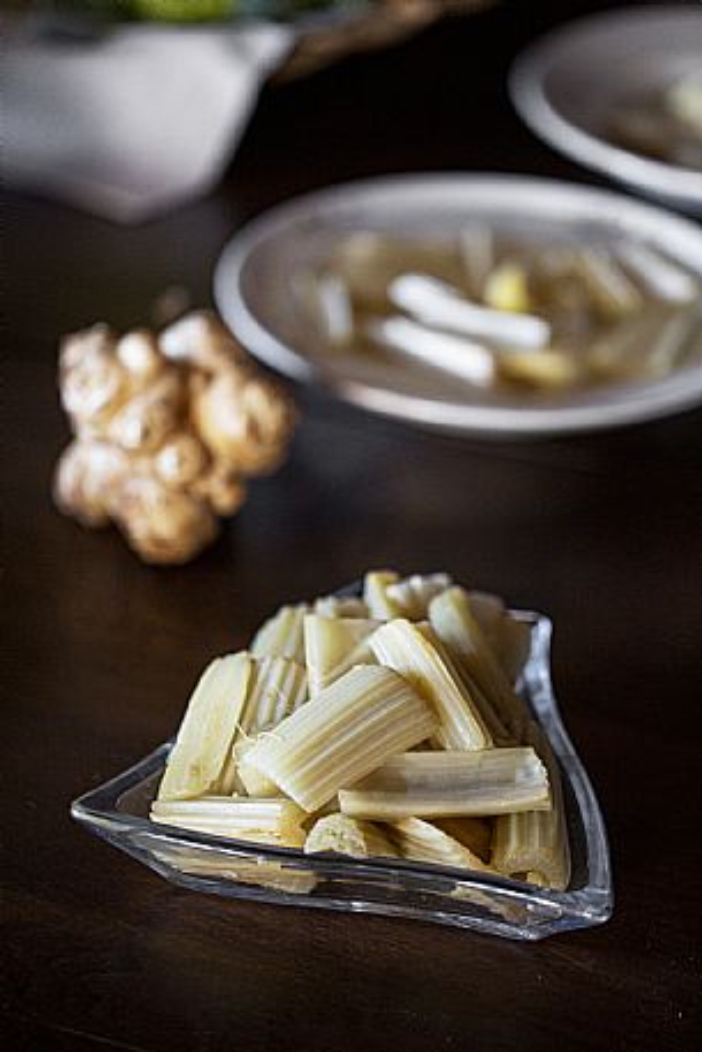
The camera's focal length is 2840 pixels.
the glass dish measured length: 13.4 cm
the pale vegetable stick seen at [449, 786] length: 5.2 cm
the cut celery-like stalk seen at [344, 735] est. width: 2.3 cm
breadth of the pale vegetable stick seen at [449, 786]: 1.5 cm
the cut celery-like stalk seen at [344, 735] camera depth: 71.1 cm
